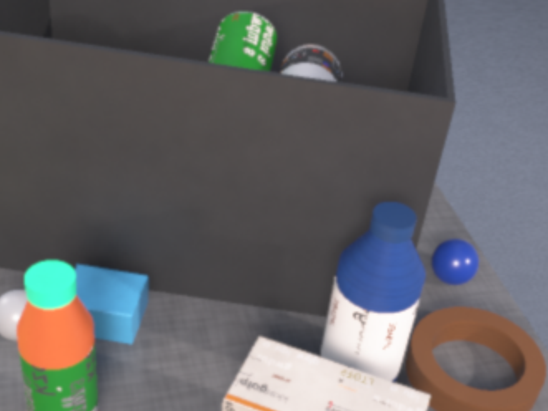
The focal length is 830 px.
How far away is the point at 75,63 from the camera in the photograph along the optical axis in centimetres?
58.9

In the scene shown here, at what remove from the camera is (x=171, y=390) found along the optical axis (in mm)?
625

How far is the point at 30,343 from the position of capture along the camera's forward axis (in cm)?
51.6

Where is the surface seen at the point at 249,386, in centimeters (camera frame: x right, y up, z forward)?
(-1.6, -12.0, 54.1)

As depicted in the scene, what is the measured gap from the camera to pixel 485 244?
218.3cm

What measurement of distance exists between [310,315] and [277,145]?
0.171 meters

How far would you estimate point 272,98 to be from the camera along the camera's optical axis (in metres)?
0.587

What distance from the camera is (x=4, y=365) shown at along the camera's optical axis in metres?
0.630

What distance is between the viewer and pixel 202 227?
0.663 meters

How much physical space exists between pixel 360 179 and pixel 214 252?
140mm

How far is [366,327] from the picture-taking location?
58.7cm

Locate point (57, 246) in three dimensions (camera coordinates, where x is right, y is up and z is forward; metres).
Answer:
(-0.181, -0.034, 0.693)

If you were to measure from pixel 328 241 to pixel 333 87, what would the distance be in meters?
0.136
